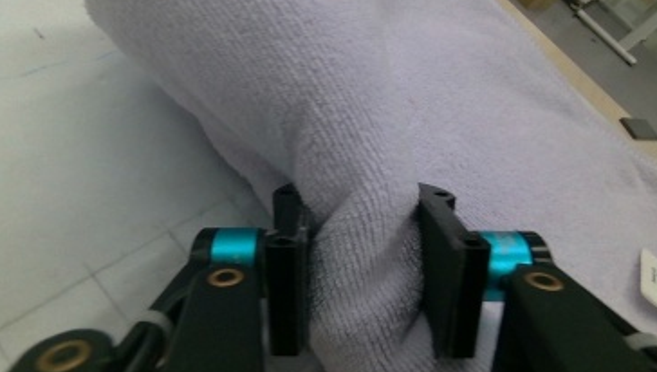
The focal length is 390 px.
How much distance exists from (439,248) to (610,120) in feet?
1.059

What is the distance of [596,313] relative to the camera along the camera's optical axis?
2.41 inches

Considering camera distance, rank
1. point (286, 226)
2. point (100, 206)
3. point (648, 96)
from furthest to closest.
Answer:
1. point (648, 96)
2. point (100, 206)
3. point (286, 226)

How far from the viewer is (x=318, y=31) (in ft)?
0.257

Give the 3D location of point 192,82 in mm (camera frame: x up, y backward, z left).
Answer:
(22, -82, 29)

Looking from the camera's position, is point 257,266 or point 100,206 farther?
point 100,206

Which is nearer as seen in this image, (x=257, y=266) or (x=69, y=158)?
(x=257, y=266)

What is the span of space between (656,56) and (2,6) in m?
3.991

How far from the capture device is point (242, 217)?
11.0cm

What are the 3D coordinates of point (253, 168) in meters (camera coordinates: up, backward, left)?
(0.004, -0.100, 0.019)

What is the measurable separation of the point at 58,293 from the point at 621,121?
1.292 ft

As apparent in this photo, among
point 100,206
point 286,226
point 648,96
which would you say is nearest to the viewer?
point 286,226

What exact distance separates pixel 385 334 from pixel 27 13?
5.31 inches

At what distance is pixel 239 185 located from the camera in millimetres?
116

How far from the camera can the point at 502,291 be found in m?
0.075

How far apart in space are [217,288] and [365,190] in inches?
1.33

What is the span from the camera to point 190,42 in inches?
3.03

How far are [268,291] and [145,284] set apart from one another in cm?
3.9

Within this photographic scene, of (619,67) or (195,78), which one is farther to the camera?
(619,67)

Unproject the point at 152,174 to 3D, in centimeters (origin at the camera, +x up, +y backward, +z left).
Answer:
(0.3, -10.6, 4.8)

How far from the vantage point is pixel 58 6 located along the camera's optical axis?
0.399 feet

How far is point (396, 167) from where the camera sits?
8.3cm

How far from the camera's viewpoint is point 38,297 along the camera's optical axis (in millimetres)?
81
